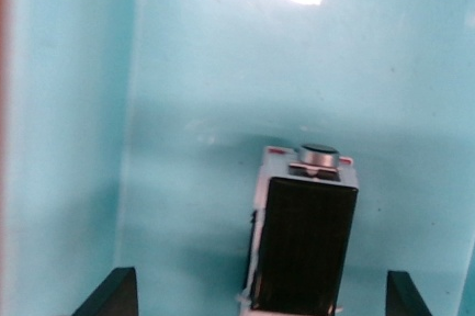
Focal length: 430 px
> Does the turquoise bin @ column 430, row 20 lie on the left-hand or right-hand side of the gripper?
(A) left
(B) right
B
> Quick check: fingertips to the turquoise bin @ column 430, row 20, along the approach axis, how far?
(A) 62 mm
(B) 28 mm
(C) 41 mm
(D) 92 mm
D
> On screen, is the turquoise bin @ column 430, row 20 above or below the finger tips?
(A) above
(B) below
A
